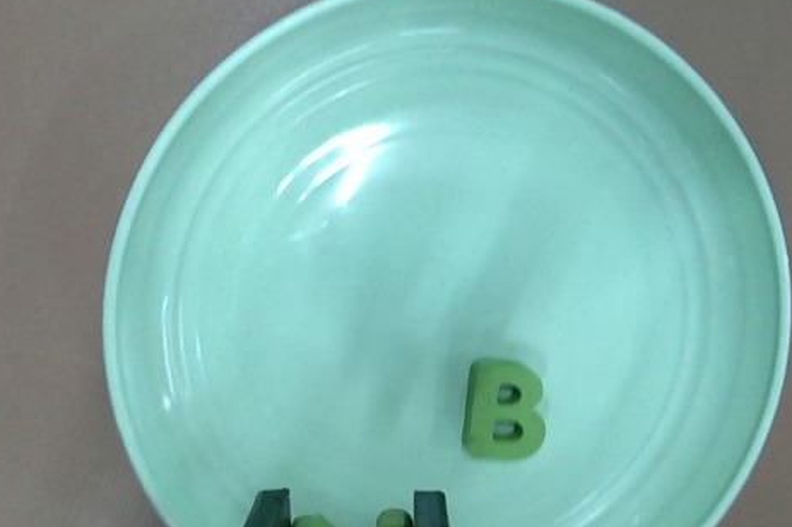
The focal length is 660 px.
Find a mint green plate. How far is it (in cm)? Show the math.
Pixel: (442, 171)
Endpoints: (115, 238), (788, 318)
Size in pixels = sqrt((788 - 115)**2 + (318 - 238)**2) = 678 px
Physical size ~ 19.3 cm
Depth = focal length * physical size / size in pixels = 660 * 19.3 / 678 = 18.8 cm
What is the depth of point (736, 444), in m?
0.202
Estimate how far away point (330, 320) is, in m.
0.208
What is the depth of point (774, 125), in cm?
21.5
